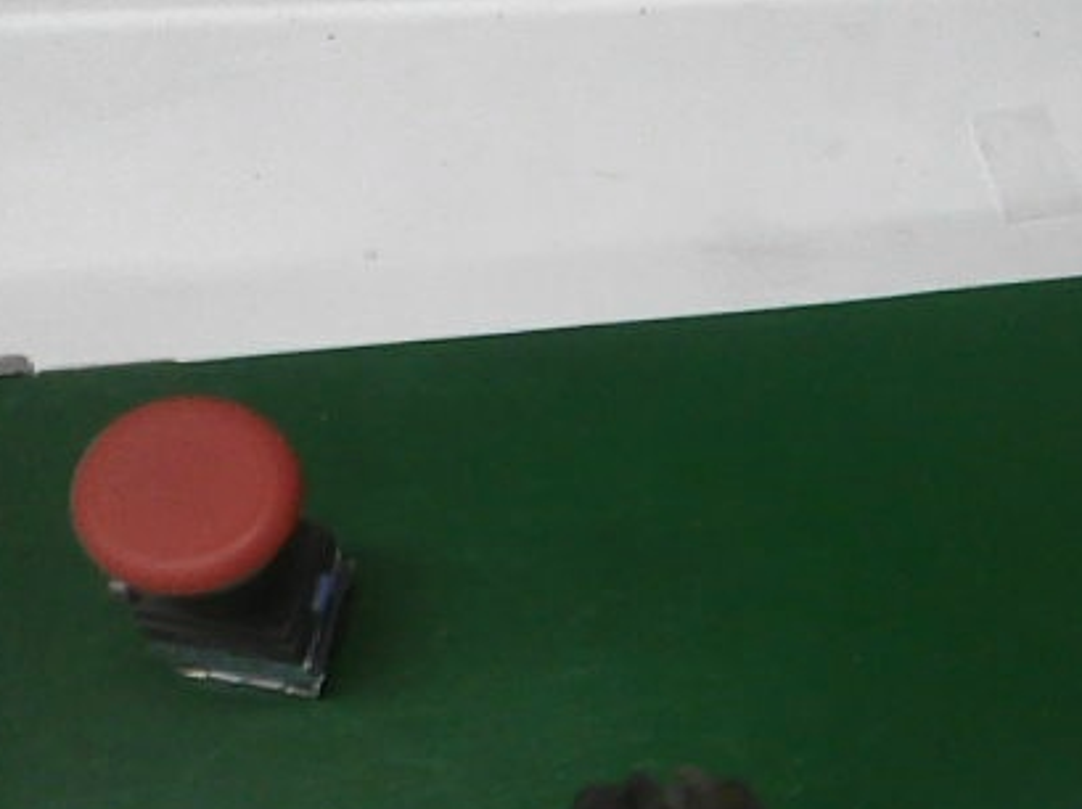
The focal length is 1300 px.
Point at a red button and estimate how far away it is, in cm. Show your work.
Location: (186, 487)
Opposite edges: (187, 397), (187, 593)
Apparent size = 593 - 397 = 196 px
True size ≈ 3.7 cm
Depth = focal length · true size / apparent size = 1300 · 3.7 / 196 = 24.5 cm
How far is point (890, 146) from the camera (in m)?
0.459
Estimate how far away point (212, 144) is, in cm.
43.1
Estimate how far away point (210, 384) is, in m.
0.320
